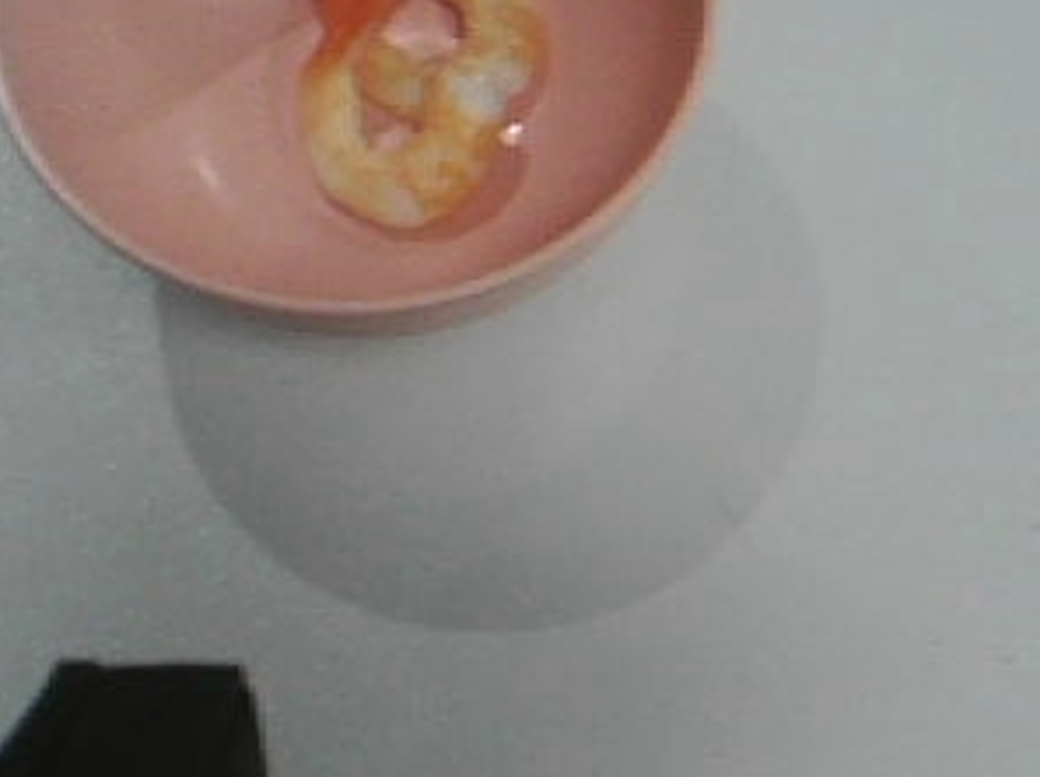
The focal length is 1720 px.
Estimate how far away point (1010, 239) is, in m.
0.37
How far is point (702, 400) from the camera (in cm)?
35.4
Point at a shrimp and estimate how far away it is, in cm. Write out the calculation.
Position in the image: (449, 96)
Endpoints: (306, 77), (530, 82)
Size in pixels = sqrt((530 - 306)**2 + (82 - 77)**2) = 224 px
True size ~ 4.7 cm
Depth = focal length * true size / size in pixels = 1720 * 4.7 / 224 = 36.1 cm
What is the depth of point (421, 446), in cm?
34.8
